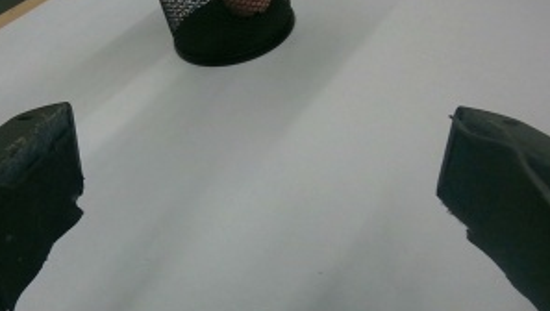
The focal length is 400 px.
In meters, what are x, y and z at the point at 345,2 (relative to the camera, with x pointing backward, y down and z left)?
(-0.275, -0.104, -0.047)

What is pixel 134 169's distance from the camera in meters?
0.196

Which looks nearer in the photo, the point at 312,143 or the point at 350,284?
the point at 350,284

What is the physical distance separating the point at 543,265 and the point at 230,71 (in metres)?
0.196

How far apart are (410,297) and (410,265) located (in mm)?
11

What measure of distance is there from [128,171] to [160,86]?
70 mm

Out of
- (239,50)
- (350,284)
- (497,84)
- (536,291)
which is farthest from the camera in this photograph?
(239,50)

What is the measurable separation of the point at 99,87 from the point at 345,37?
0.527ft

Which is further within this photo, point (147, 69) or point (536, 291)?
point (147, 69)

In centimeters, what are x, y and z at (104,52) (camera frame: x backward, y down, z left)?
(-28.5, -7.7, 12.7)

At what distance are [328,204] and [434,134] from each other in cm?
5.9

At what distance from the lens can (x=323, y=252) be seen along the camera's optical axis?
153 millimetres

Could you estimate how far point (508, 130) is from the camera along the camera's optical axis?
0.083 metres

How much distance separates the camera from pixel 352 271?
0.480 ft

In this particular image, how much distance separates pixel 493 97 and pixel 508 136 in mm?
128

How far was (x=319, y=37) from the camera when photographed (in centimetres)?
25.0

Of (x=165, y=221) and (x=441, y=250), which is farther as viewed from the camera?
(x=165, y=221)

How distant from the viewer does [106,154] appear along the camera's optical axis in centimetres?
20.7

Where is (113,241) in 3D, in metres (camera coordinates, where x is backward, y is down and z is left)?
(-0.168, 0.037, 0.070)

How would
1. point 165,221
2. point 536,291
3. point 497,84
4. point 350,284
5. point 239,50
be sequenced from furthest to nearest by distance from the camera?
point 239,50, point 497,84, point 165,221, point 350,284, point 536,291

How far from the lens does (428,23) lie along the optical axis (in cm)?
24.2

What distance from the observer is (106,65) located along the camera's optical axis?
272mm

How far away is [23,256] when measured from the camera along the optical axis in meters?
0.069
